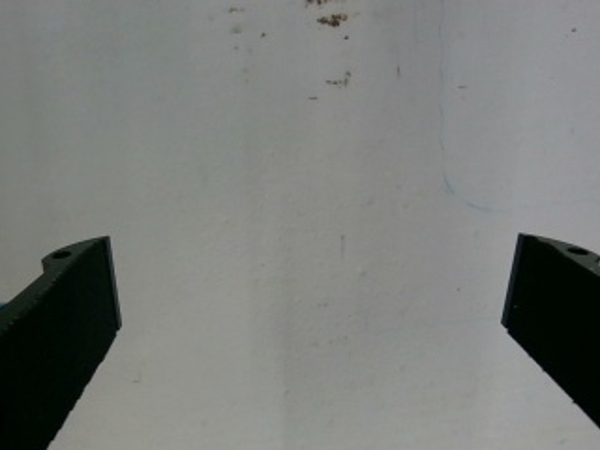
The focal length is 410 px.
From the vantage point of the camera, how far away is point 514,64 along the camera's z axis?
0.816 ft

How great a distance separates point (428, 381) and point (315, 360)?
7.9 cm

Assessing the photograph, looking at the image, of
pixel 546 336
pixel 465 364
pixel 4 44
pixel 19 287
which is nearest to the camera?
pixel 546 336

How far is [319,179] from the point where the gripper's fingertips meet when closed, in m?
0.14

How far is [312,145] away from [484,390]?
206 millimetres

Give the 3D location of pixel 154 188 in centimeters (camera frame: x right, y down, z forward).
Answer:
(-8.7, -2.2, 23.8)

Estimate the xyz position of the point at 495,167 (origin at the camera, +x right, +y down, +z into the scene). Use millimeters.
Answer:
(119, -35, 260)

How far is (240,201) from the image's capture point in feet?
0.81

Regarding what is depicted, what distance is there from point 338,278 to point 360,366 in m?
0.06

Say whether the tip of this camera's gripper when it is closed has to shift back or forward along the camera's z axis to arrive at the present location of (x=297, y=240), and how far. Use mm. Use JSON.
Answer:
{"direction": "forward", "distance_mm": 142}

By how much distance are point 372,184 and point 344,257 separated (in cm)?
4.8

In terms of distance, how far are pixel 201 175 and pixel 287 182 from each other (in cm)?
5.2

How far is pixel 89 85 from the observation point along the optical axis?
223 millimetres

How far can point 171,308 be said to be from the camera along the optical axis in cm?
25.4

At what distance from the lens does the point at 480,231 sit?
0.27 meters

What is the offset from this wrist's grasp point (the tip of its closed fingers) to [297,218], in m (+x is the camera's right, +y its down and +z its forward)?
(-0.001, -0.010, 0.139)

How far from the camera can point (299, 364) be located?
271mm

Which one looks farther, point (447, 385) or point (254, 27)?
point (447, 385)

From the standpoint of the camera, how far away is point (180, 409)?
269mm

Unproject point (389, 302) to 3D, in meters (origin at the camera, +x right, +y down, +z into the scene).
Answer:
(0.057, 0.050, 0.269)

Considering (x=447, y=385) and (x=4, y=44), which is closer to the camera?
(x=4, y=44)

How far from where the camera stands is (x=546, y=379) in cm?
29.3

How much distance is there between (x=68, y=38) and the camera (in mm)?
217

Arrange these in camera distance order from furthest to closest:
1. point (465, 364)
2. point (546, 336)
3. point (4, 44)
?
point (465, 364), point (4, 44), point (546, 336)

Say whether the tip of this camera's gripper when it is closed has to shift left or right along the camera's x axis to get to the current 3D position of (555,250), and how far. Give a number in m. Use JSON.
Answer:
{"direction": "right", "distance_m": 0.053}

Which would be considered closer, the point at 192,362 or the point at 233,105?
the point at 233,105

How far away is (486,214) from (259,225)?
14.2 centimetres
